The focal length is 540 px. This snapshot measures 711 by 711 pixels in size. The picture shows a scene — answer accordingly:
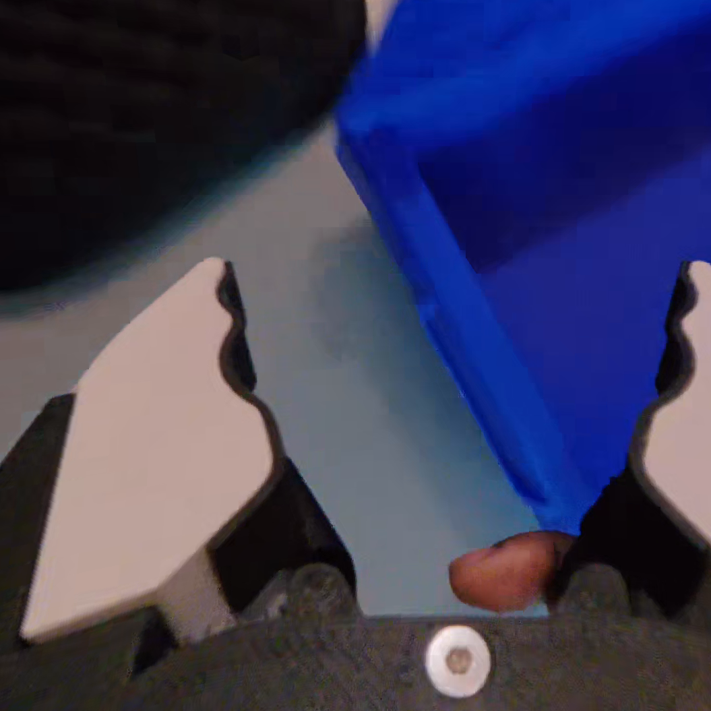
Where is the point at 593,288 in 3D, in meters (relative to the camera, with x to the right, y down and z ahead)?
(0.108, -0.031, 0.225)

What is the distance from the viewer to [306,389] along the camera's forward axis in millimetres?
214

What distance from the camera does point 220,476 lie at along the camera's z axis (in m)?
0.079

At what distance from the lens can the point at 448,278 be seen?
6.46 inches

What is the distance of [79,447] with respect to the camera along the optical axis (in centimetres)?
8.6

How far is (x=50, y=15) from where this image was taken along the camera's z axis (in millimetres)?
182

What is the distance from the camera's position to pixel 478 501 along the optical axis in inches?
8.76

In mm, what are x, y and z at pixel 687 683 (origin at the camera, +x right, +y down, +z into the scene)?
(30, 29, 48)

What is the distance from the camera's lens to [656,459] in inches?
2.75

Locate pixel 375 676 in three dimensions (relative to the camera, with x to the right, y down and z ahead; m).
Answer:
(0.003, 0.028, 0.053)

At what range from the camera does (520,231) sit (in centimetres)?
22.1

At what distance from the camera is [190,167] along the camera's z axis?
0.192 m
